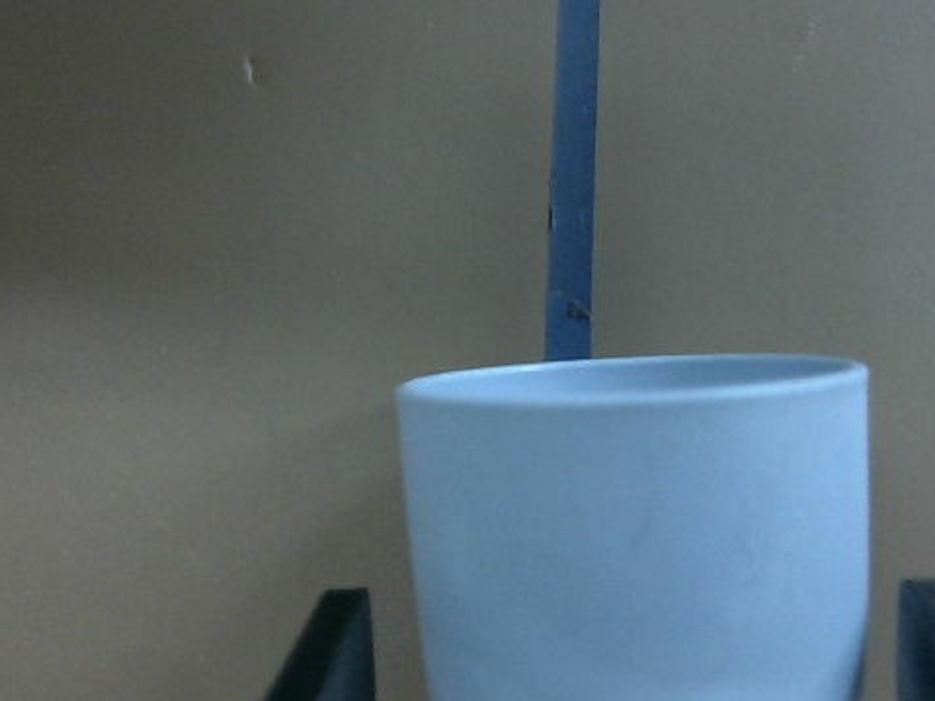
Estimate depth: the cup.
Estimated at 13.4 centimeters.

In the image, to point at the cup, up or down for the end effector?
Go up to aim at the cup.

